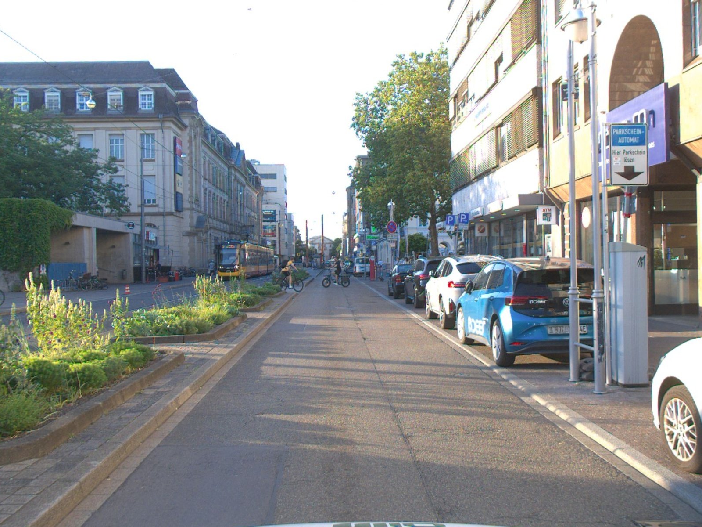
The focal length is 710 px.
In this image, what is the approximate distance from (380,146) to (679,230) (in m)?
39.9

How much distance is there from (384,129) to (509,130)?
31.2 metres

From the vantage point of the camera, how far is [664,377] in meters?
5.58

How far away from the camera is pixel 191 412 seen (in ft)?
24.0

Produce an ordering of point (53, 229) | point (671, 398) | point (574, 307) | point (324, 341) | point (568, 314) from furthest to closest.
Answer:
1. point (53, 229)
2. point (324, 341)
3. point (568, 314)
4. point (574, 307)
5. point (671, 398)

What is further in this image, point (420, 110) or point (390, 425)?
point (420, 110)

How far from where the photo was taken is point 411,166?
54.8m

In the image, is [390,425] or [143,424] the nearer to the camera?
[143,424]

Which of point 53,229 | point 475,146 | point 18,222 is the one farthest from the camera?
point 53,229

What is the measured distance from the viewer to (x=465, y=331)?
13397 millimetres

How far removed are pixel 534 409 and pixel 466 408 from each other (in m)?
0.73

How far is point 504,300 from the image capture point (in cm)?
1052

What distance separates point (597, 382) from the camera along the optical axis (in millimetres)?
8810

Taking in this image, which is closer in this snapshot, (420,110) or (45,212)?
(45,212)

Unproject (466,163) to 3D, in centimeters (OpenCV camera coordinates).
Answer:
(584, -484, 3590)

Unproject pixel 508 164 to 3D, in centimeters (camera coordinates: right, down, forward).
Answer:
(614, -366, 2759)

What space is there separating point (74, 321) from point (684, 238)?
15.2 metres

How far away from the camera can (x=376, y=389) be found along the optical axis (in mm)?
8679

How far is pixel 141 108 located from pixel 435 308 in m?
67.5

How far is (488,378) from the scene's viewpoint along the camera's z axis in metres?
9.68

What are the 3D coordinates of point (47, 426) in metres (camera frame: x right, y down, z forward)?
(-2.57, 1.31, 6.01)

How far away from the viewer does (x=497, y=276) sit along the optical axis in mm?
11371

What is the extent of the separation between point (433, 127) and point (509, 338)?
45231 millimetres
